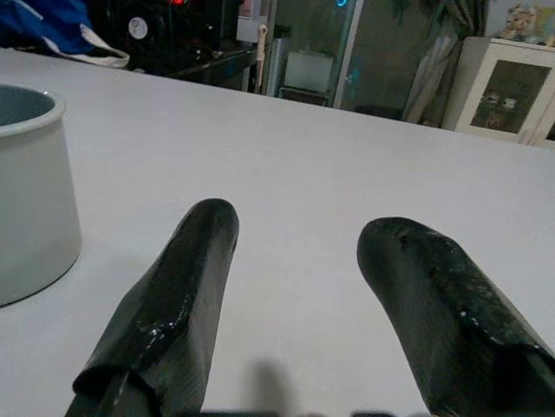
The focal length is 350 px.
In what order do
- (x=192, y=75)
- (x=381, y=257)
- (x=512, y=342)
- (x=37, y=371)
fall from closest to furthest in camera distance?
(x=512, y=342) < (x=381, y=257) < (x=37, y=371) < (x=192, y=75)

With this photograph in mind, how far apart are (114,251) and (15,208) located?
5.8cm

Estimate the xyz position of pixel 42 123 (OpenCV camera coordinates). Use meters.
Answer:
(-0.096, -0.033, 0.143)

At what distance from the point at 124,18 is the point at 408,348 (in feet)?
3.409

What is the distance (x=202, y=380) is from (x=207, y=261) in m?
0.023

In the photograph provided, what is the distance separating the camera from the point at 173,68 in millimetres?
847

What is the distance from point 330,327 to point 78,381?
12.6 cm

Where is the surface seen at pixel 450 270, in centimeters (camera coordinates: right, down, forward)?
(3.4, 1.3, 6.8)

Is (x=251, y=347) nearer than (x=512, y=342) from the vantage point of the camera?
No

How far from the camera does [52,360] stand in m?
0.133

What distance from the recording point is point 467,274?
0.067m

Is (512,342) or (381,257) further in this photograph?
(381,257)

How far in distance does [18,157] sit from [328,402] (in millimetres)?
153

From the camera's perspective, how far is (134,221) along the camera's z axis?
22.0cm

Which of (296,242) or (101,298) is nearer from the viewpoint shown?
(101,298)

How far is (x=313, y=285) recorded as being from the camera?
189mm

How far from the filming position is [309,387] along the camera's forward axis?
0.137 metres

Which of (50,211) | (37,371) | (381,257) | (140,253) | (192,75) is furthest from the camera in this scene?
(192,75)

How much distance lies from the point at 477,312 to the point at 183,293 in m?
0.051

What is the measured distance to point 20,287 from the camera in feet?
0.508

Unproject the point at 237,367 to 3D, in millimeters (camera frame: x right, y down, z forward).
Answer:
(-17, 65, 141)

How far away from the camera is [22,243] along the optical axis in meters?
0.150

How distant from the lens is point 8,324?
143mm
